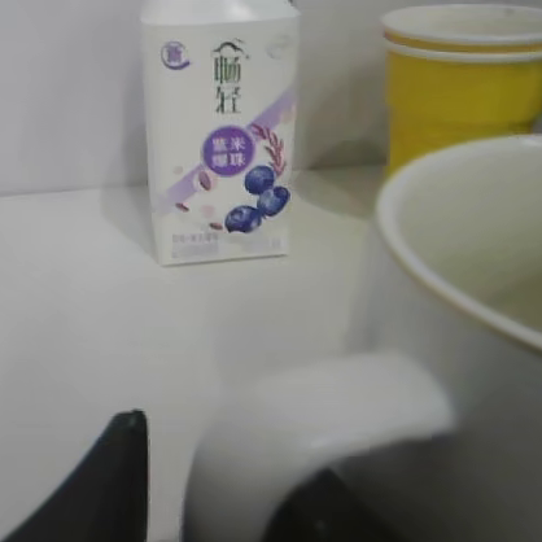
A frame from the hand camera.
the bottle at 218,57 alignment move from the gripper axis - 0.9 cm to the right, 6.8 cm up
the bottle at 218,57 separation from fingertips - 15.1 cm
